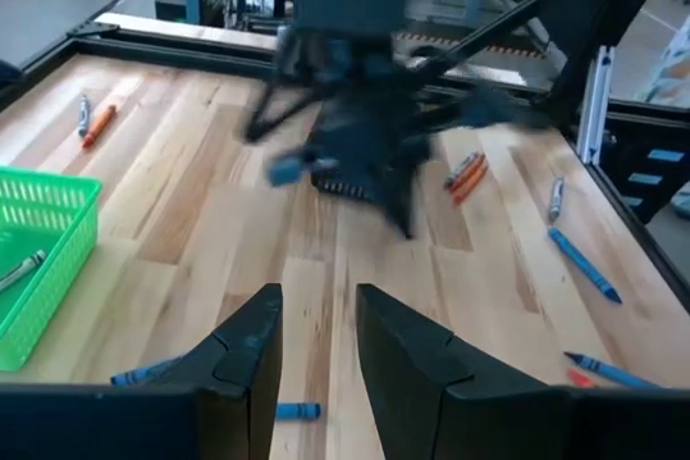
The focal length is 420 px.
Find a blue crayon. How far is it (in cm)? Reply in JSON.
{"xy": [569, 249], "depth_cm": 40.6}
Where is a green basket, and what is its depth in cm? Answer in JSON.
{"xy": [8, 212], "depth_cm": 34.8}
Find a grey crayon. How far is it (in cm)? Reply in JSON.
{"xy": [557, 192], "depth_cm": 47.3}
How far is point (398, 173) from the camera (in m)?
0.293
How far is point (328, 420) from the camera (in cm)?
26.8
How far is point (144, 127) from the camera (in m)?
0.497
